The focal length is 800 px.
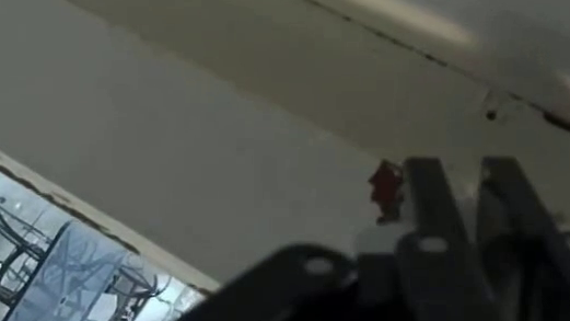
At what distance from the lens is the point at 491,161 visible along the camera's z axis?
16.2 cm

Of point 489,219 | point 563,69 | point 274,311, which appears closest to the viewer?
point 274,311

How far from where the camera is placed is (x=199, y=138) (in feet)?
0.664

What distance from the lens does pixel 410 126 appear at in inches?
7.75

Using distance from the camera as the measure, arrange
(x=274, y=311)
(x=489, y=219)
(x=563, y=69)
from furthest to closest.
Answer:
(x=563, y=69) > (x=489, y=219) > (x=274, y=311)

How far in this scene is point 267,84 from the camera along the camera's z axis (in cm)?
20.5

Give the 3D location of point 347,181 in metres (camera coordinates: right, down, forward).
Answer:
(0.015, 0.005, 0.194)

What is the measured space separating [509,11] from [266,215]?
0.079m

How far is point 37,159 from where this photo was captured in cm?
20.5

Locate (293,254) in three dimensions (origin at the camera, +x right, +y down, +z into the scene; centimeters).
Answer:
(0.1, 1.4, 12.2)

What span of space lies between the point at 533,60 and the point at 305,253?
0.095 metres

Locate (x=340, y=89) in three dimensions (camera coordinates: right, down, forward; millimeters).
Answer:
(14, -18, 202)

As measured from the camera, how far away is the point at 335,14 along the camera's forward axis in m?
0.209

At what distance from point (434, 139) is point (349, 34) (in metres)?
0.036

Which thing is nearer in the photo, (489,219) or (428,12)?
(489,219)

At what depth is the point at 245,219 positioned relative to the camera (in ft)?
0.637

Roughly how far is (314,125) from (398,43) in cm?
3.1

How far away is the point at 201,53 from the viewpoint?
0.689ft

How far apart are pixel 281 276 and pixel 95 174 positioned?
3.88 inches

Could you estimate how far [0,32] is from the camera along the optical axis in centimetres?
22.0

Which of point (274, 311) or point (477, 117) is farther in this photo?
point (477, 117)

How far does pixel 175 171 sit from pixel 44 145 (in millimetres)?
35

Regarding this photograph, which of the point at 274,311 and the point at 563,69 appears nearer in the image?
the point at 274,311
